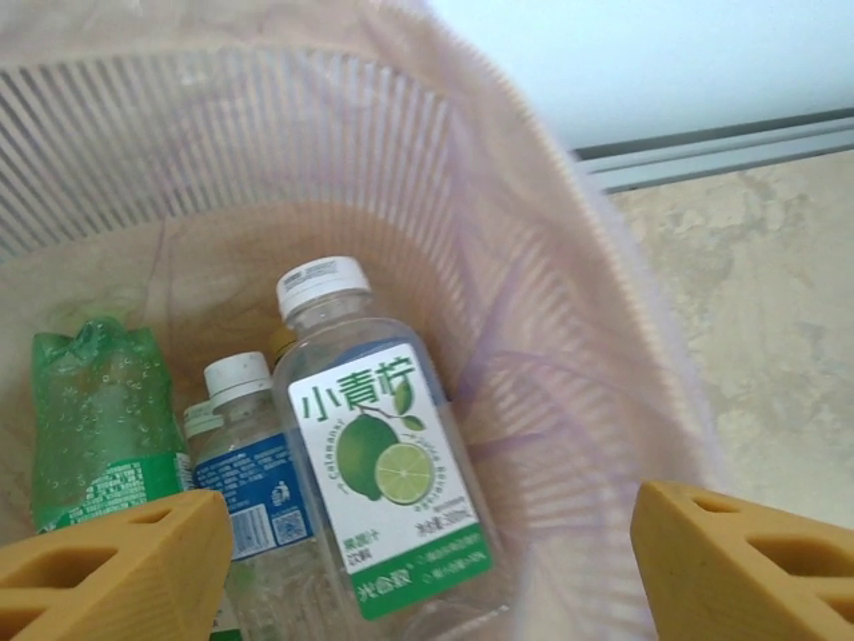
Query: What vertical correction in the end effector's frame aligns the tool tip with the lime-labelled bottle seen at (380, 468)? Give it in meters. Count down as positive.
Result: 0.067
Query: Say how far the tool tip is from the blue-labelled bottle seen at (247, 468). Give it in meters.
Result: 0.153
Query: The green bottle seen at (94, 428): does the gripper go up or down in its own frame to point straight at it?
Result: down
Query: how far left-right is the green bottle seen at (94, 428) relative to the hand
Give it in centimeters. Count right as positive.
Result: -13.6
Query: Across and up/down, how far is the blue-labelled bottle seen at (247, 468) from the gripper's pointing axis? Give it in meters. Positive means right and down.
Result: (-0.077, 0.085)
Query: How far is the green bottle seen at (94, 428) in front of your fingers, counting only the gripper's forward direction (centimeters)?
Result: 9.9
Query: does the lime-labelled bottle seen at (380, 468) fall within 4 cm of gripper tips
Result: No
